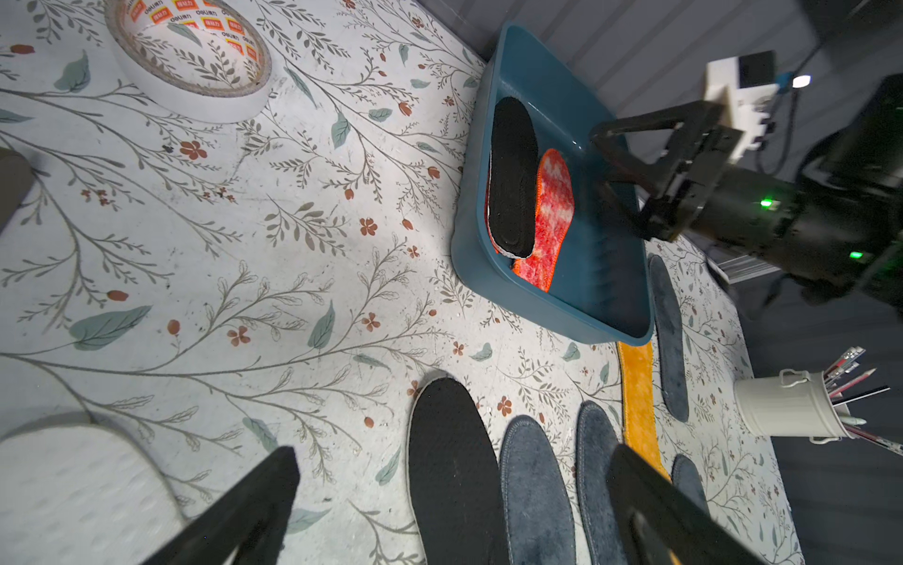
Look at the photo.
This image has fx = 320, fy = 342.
Q: The black insole at (x=515, y=149) or the red-orange insole at (x=534, y=269): which one is nearer the fingertips? Reply in plain English.
A: The red-orange insole is nearer.
Q: What advance is still needed to bring the fingertips level with the tape roll? Round it. Reply in plain English.
A: 22 centimeters in the pointing direction.
Q: Shift needed to aim at the tape roll, excluding any forward motion? Round it. Reply in plain English.
A: Shift it 20 centimeters left and 12 centimeters up.
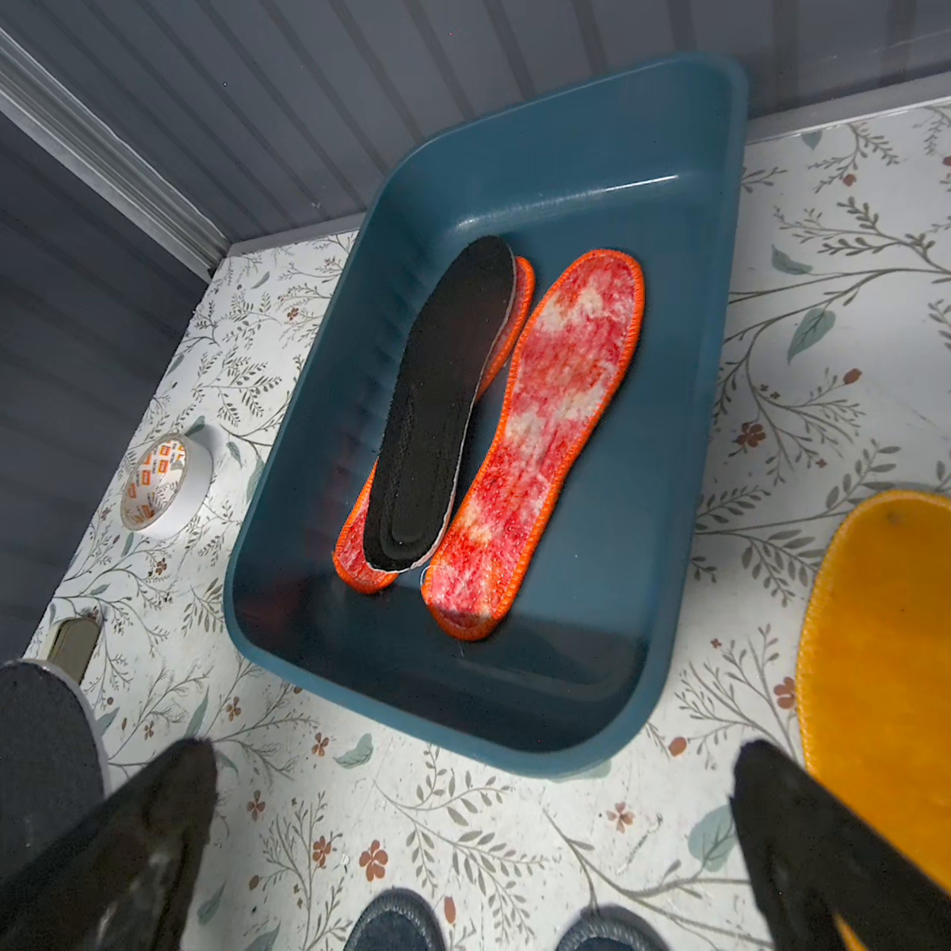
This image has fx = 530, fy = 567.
Q: The black insole at (x=461, y=318) or the fuzzy orange-yellow insole at (x=937, y=715): which one is nearer the fingertips? Reply in plain English.
A: The fuzzy orange-yellow insole is nearer.
